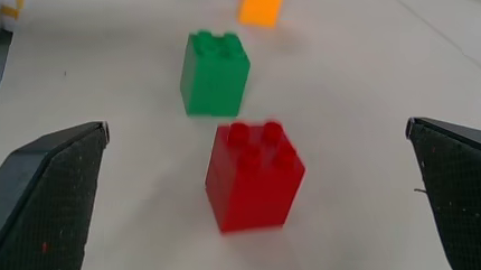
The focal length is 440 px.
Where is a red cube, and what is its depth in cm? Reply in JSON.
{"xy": [253, 174], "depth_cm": 17.8}
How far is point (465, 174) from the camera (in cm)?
8.1
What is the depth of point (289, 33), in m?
0.381
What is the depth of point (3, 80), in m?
0.248
